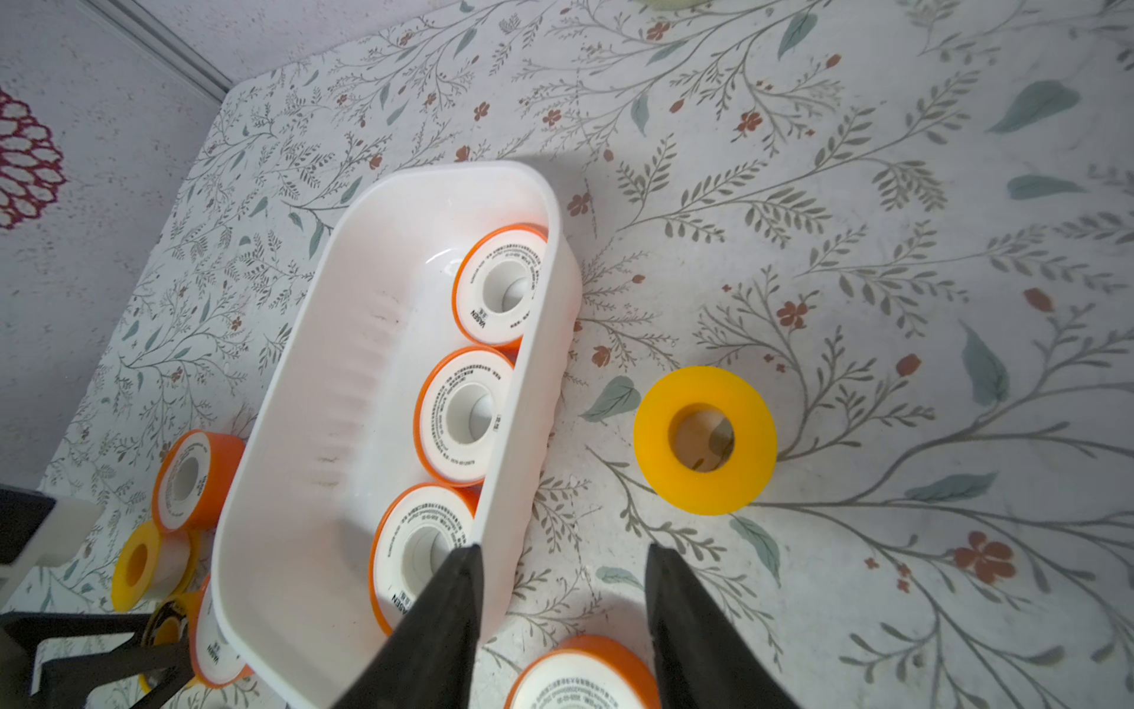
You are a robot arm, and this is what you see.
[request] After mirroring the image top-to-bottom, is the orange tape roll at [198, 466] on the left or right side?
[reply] Left.
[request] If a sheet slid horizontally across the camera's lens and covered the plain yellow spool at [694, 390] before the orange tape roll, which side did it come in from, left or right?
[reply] Right.
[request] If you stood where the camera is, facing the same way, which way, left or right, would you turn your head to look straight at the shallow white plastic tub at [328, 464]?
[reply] Left.
